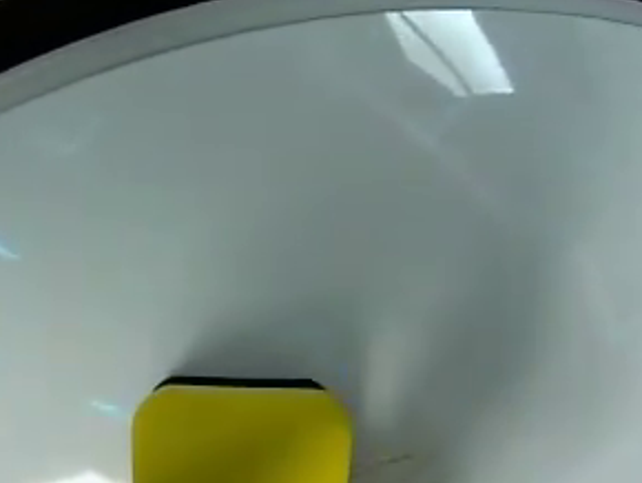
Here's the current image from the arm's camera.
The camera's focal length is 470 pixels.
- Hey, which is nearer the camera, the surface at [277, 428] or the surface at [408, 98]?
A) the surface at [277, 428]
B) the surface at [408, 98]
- A
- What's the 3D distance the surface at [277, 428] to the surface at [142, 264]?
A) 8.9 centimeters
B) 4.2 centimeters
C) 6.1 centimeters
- C
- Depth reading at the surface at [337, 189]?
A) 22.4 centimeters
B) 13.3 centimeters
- B
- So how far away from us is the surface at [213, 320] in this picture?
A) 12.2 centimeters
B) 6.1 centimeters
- A
